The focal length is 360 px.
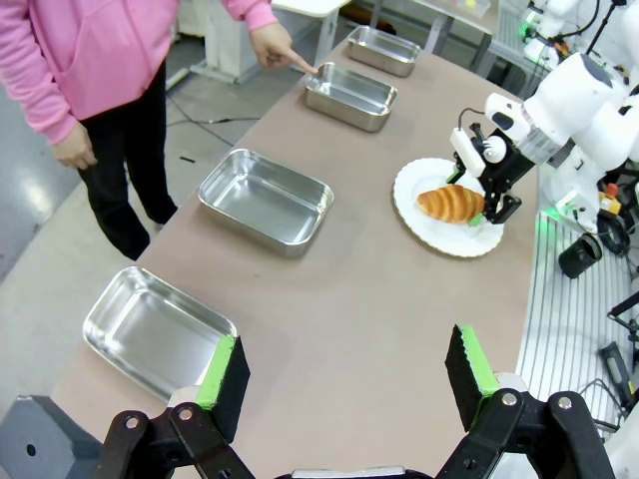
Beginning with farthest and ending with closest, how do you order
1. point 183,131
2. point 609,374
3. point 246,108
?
point 246,108
point 183,131
point 609,374

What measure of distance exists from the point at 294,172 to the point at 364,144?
8.18 inches

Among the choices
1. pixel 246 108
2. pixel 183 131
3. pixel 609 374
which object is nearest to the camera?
pixel 609 374

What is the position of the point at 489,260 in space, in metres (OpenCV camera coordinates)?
(0.303, 0.028, 0.597)

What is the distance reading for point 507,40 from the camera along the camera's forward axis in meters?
1.317

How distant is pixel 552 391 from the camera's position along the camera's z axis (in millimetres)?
626

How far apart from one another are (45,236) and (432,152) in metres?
1.755

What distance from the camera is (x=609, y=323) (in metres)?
0.746

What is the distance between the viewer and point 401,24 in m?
2.930

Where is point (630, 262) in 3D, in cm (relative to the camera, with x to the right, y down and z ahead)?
(104.2, 6.0, 89.1)

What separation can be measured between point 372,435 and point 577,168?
2.763 feet

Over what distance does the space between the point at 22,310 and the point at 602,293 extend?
2203mm

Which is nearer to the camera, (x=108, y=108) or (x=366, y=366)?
(x=366, y=366)

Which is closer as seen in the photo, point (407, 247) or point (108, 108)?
point (407, 247)

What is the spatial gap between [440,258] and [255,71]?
7.072 ft

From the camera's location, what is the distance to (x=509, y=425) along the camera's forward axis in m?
0.085

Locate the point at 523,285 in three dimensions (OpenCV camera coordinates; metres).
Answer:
(0.369, 0.074, 0.583)

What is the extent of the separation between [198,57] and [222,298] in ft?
7.910

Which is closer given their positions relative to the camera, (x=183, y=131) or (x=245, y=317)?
(x=245, y=317)

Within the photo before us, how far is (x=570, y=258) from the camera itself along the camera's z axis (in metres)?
0.767

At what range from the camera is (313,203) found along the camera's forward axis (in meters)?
0.585

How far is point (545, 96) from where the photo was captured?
411mm

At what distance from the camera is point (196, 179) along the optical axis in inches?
67.49
